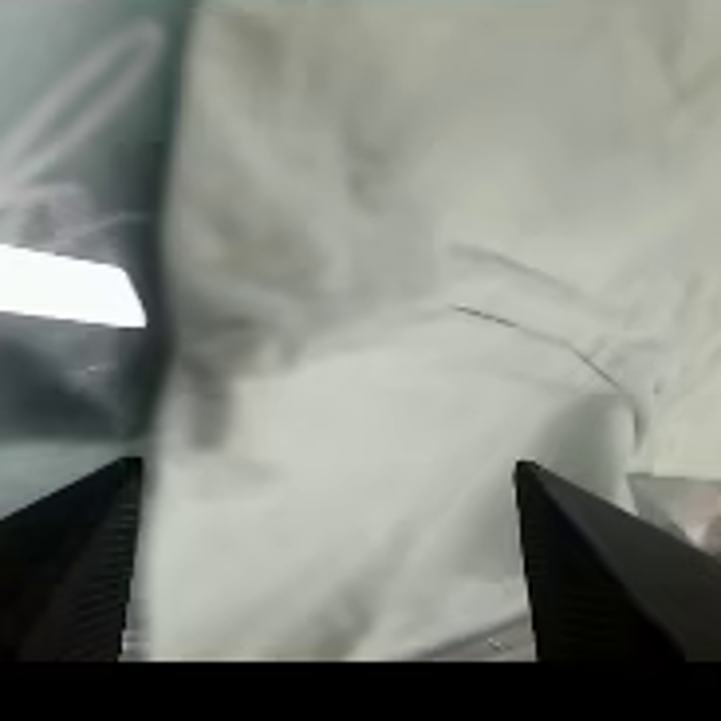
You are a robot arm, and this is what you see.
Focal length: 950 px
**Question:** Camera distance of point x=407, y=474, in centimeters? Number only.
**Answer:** 27.8

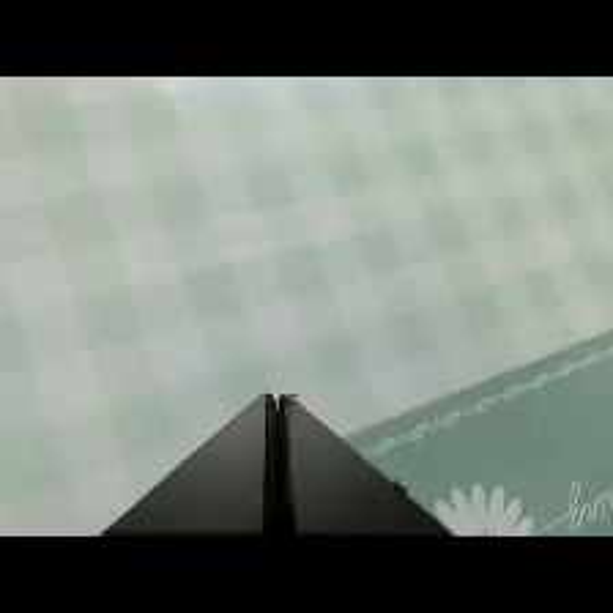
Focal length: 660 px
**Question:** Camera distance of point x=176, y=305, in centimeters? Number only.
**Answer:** 47.0

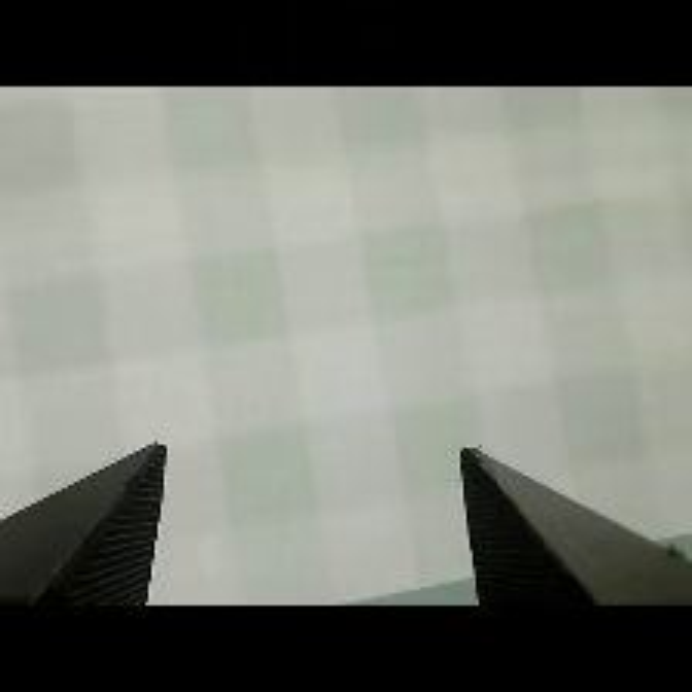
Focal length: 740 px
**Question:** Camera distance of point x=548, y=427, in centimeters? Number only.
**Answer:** 33.6

